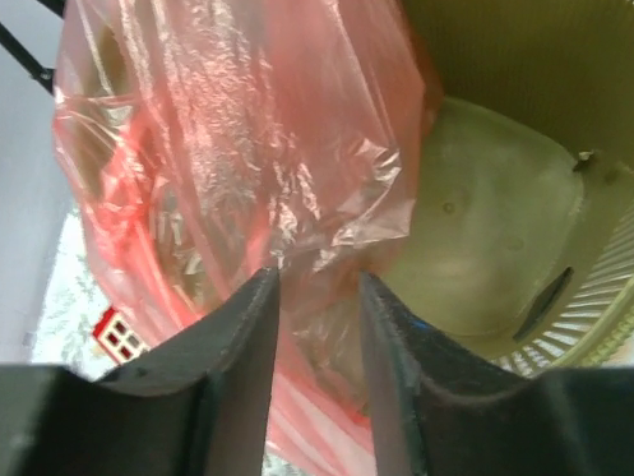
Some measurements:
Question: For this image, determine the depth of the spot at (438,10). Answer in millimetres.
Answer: Approximately 354 millimetres.

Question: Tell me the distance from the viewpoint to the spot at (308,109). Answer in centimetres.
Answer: Approximately 18.2 centimetres.

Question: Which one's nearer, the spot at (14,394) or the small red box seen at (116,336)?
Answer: The spot at (14,394).

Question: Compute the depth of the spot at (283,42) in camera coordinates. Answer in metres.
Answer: Approximately 0.168 metres.

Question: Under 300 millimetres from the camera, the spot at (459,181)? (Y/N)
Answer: N.

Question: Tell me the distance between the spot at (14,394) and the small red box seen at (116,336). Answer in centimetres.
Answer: Approximately 52.5 centimetres.

